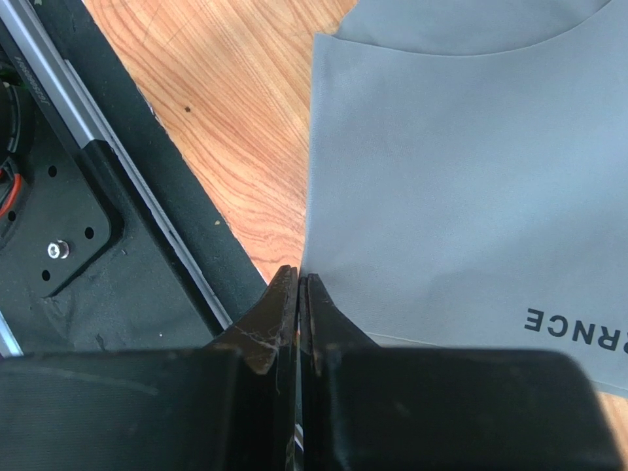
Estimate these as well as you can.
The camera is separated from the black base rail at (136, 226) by 216 mm.
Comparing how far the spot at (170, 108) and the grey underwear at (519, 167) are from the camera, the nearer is the grey underwear at (519, 167).
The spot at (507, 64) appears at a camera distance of 156 mm.
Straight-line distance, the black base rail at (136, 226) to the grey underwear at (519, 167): 179 mm.
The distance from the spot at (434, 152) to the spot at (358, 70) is 46 mm.
